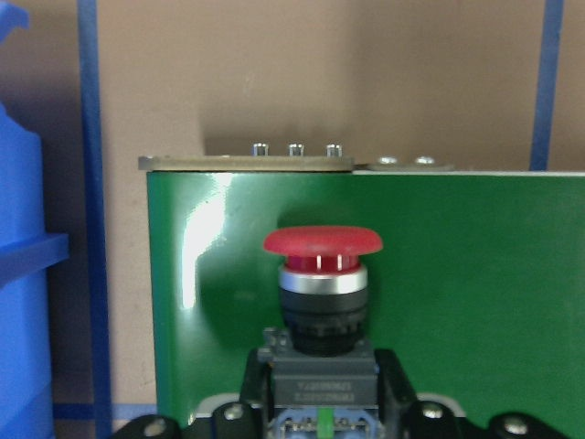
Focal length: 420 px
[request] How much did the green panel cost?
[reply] I can't tell the green panel's price from the photo.
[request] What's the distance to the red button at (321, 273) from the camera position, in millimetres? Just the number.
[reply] 130
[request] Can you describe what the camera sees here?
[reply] A red mushroom-shaped push button with a silver collar and black body is seen in front of a shiny green panel. Behind the panel is a tan surface marked with strips of blue tape, and a bright blue object stands at the left edge. Dark mechanical parts, probably the gripper's, show along the bottom.
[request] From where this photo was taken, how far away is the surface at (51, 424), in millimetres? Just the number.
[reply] 237
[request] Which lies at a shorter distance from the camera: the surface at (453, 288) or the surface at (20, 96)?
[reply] surface at (453, 288)
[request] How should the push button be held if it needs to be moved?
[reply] Grip its body, without pressing the cap.
